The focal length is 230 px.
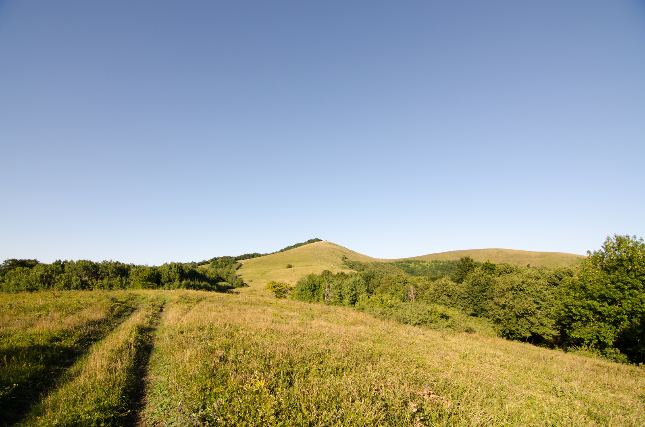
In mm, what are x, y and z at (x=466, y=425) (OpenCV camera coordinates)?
(2988, 4417, 4836)

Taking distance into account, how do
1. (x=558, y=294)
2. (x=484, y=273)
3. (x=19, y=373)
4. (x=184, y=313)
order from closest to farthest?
(x=19, y=373)
(x=184, y=313)
(x=558, y=294)
(x=484, y=273)

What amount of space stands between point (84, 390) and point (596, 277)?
41636 mm

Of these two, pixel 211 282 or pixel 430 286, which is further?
pixel 211 282

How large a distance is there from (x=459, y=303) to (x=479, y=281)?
18.8 ft

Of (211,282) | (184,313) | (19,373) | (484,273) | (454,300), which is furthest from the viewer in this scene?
(211,282)

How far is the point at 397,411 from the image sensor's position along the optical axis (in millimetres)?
5047

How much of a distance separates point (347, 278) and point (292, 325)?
60.3 metres

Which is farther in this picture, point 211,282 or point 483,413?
point 211,282

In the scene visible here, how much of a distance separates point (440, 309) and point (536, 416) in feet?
98.6

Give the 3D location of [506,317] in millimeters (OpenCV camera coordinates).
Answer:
(28159, 15976, 35594)

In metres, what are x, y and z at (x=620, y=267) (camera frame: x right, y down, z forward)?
(31.22, 5.66, 24.39)

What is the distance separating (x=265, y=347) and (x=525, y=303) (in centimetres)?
4122

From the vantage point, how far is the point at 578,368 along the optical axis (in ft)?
41.9

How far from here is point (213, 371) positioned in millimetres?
6535

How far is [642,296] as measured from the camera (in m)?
21.6

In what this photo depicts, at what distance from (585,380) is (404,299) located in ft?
170

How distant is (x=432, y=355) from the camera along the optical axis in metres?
10.9

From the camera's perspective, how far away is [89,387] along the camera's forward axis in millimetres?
5770

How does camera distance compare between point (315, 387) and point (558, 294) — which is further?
point (558, 294)

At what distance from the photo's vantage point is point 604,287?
81.4 ft

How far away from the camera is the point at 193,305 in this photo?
20.7m

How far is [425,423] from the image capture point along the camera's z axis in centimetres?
494
